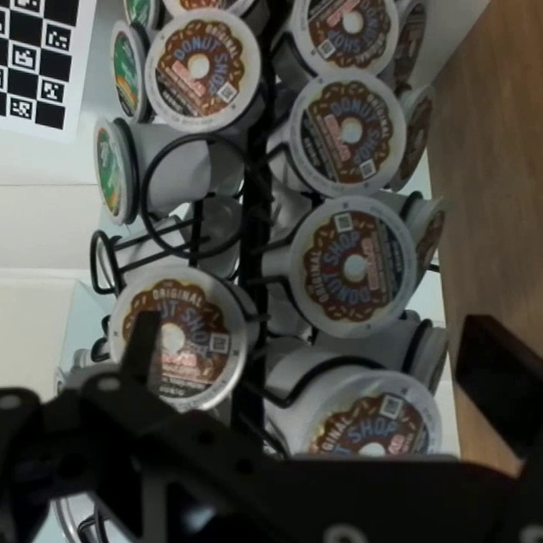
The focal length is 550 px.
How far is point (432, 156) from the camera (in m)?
0.416
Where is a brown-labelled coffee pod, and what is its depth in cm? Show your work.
Pixel: (202, 355)
Edge pixels: (124, 288), (240, 376)
Apparent size = √((240 - 124)² + (376 - 288)²) = 146 px
Physical size ≈ 4.9 cm
Depth = focal length × physical size / apparent size = 550 × 4.9 / 146 = 18.5 cm
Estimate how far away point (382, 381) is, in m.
0.165
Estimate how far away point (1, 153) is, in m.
0.551
